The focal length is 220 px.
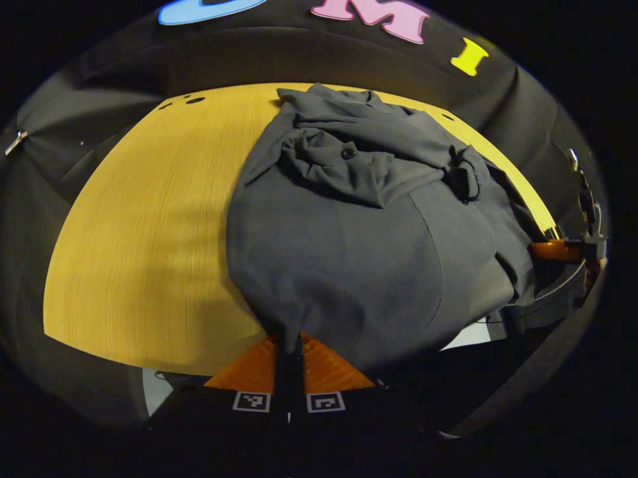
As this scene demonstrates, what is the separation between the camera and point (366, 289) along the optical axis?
16.3 cm

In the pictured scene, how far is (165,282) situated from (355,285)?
16.2 cm

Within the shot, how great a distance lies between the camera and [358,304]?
0.507 ft

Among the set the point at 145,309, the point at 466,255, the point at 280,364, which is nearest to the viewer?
the point at 280,364

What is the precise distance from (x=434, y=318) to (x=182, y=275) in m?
0.223

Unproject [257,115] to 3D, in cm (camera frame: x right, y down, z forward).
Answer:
(-10.5, -26.4, 32.5)

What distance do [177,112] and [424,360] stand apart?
25.90 inches

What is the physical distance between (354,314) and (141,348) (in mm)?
183

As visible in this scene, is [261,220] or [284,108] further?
[284,108]

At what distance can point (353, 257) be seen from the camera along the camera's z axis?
0.587ft

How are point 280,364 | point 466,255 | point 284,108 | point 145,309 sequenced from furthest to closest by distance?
point 284,108 > point 466,255 > point 145,309 > point 280,364

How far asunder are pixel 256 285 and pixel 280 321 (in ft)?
0.122

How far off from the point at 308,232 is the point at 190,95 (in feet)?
2.082

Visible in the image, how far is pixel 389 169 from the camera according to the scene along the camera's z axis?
0.228 m

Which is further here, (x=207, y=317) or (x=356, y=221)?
(x=356, y=221)

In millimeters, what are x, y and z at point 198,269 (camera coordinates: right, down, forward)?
(-102, 29, 159)

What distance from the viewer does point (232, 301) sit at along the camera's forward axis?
149 millimetres

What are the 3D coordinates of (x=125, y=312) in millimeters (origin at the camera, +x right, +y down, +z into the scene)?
(-172, 76, 121)

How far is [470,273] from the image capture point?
7.25 inches

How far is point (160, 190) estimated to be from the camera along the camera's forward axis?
200 mm

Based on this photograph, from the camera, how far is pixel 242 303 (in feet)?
0.488

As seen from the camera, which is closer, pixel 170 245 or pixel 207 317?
pixel 207 317

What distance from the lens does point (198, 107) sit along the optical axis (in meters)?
0.352
